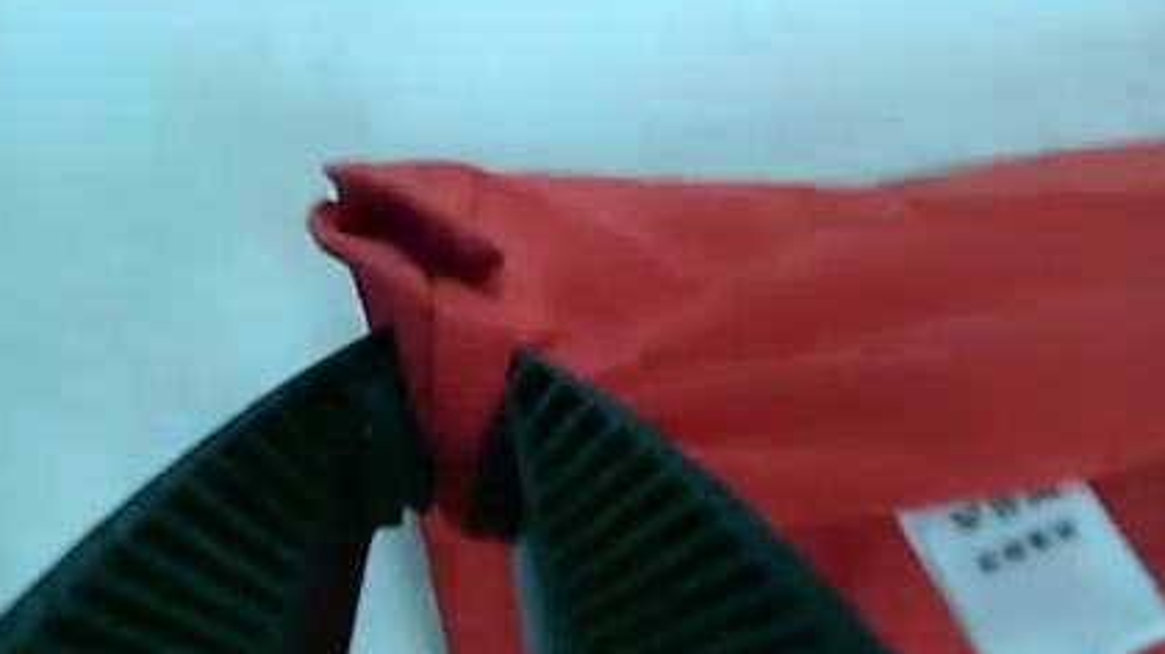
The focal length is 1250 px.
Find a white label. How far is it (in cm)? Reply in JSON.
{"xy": [1033, 577], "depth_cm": 18.8}
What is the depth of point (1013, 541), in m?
0.188
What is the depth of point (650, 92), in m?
0.215
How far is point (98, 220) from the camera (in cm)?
23.0
